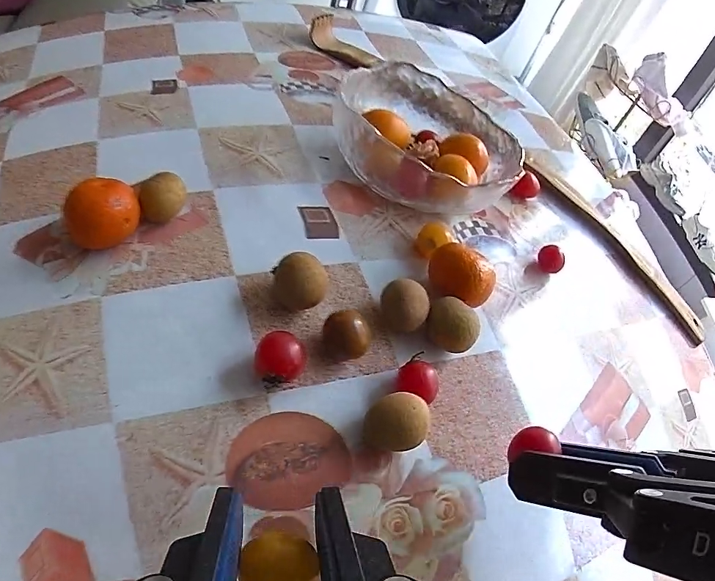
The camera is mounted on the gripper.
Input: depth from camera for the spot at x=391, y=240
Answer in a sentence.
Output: In this image, the depth of the spot at x=391, y=240 is roughly 10.4 in.
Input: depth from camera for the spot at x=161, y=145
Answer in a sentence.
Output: In this image, the depth of the spot at x=161, y=145 is roughly 10.2 in.
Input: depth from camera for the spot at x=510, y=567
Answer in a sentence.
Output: In this image, the depth of the spot at x=510, y=567 is roughly 6.8 in.
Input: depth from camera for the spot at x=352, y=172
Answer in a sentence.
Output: In this image, the depth of the spot at x=352, y=172 is roughly 11.5 in.
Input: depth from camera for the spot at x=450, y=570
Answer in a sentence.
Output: In this image, the depth of the spot at x=450, y=570 is roughly 6.5 in.
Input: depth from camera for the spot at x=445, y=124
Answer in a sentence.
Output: In this image, the depth of the spot at x=445, y=124 is roughly 13.1 in.
